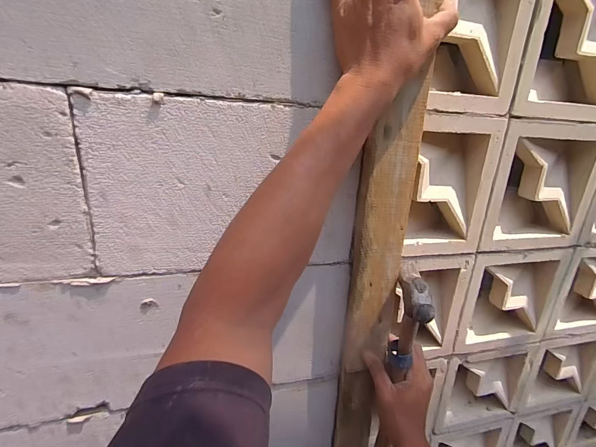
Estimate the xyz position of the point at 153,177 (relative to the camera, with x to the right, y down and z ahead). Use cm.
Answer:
(-15.0, -4.8, 37.0)

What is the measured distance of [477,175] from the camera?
0.45 metres

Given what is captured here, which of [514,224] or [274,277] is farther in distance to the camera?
[514,224]

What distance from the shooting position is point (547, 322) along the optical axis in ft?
1.90

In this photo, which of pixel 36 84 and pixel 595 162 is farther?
pixel 595 162

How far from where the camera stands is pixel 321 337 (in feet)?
1.63

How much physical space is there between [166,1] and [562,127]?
504mm

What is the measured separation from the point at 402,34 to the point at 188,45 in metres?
0.20

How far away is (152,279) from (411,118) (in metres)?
0.35

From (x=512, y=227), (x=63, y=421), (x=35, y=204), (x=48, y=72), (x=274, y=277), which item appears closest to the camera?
(x=274, y=277)

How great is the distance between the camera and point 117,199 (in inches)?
14.64

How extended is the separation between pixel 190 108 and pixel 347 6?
0.600 feet

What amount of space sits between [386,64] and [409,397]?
408 mm

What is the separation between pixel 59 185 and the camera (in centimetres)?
35.7

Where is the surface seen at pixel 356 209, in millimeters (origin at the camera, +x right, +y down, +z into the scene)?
(77, -18, 428)

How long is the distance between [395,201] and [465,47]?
21.0cm

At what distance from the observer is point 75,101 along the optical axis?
1.091 ft

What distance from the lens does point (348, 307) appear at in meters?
0.48

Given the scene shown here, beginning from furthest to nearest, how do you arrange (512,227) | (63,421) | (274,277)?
1. (512,227)
2. (63,421)
3. (274,277)

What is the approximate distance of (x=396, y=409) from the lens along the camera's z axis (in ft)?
1.47

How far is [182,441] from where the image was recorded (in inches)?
7.87

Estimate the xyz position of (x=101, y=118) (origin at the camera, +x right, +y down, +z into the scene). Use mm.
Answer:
(-186, -101, 341)

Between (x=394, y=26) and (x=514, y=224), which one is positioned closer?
(x=394, y=26)
